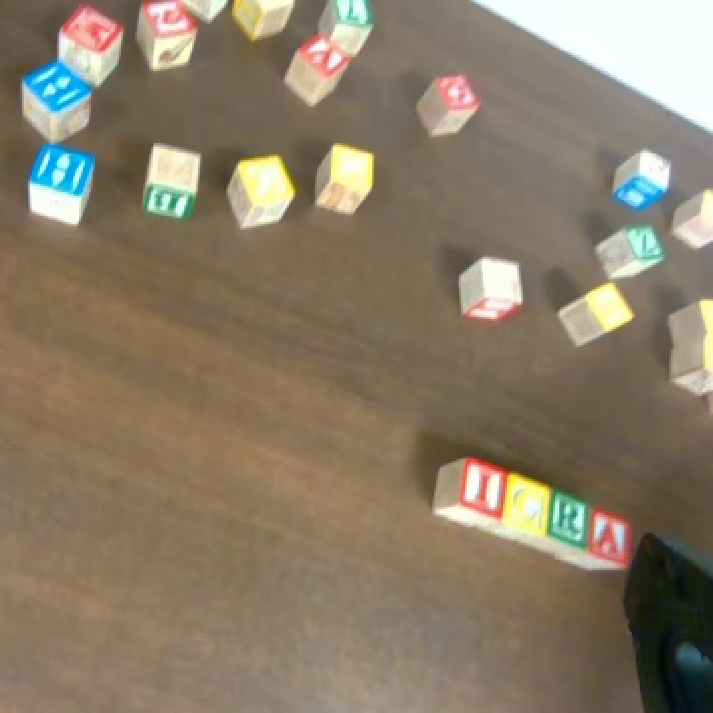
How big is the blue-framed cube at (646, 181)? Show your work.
Real size ≈ 4.1 cm
Endpoints: (619, 168), (665, 191)
Size in pixels = sqrt((665 - 619)^2 + (191 - 168)^2) = 51 px
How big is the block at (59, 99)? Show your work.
Real size ≈ 4.3 cm
Endpoints: (27, 116), (89, 85)
Size in pixels = sqrt((89 - 27)^2 + (116 - 85)^2) = 69 px
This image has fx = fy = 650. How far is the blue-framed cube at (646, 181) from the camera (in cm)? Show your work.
Depth = focal length * real size / size in pixels = 650 * 4.1 / 51 = 52.3 cm
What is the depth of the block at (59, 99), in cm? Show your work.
Depth = focal length * real size / size in pixels = 650 * 4.3 / 69 = 40.5 cm
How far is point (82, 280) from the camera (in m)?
0.380
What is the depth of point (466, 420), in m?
0.429
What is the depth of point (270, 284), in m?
0.419
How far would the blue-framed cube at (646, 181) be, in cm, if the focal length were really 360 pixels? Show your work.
Depth = focal length * real size / size in pixels = 360 * 4.1 / 51 = 28.9 cm
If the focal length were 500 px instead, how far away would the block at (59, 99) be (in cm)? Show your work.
Depth = focal length * real size / size in pixels = 500 * 4.3 / 69 = 31.2 cm
